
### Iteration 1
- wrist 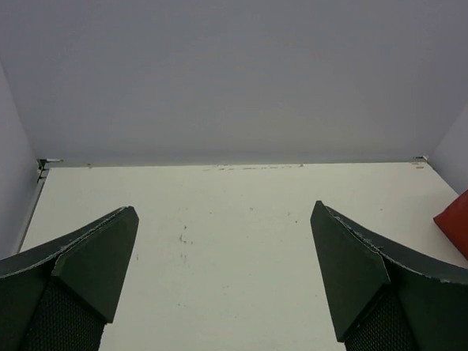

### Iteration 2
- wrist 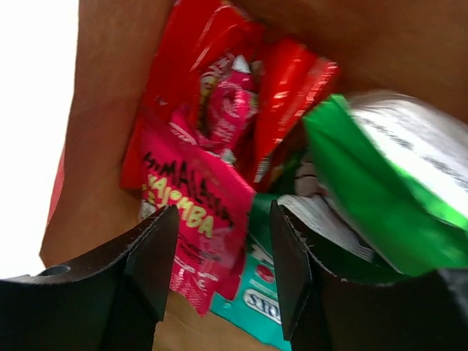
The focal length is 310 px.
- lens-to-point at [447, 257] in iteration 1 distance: 69 centimeters.
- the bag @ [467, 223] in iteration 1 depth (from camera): 69 centimeters.
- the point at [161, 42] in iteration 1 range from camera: 64 centimeters.
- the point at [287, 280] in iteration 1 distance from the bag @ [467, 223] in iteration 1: 45 centimeters.
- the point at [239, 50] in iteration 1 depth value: 68 centimeters.
